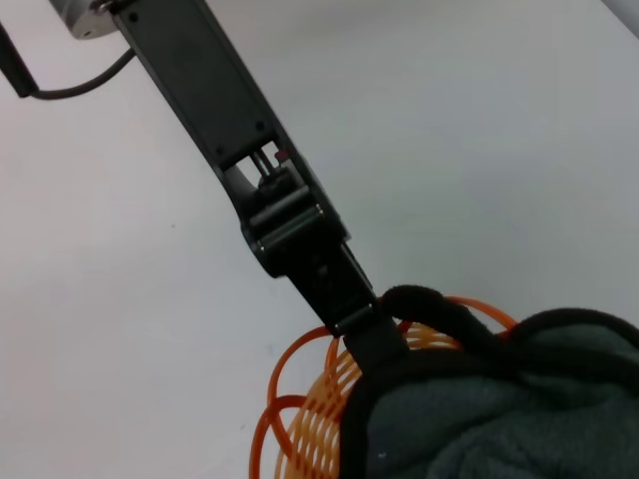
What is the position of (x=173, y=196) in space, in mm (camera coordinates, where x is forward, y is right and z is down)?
(385, -85, -25)

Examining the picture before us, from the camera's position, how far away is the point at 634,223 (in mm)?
374

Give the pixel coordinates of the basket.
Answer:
(301,430)

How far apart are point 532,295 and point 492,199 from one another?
0.201ft

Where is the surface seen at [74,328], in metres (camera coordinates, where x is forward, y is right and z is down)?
(0.359, -0.132, 0.048)

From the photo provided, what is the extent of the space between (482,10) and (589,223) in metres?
0.17

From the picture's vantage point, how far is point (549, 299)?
35.9 cm

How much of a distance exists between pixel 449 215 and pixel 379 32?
5.62 inches

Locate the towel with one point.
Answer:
(516, 418)

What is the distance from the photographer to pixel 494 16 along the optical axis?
0.44 metres

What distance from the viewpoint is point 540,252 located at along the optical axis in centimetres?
37.1

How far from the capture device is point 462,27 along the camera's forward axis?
441mm

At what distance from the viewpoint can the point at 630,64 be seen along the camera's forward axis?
0.42 metres

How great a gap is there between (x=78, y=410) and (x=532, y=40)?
0.35 metres

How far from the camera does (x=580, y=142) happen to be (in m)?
0.40

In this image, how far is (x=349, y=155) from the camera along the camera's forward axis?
1.333 ft
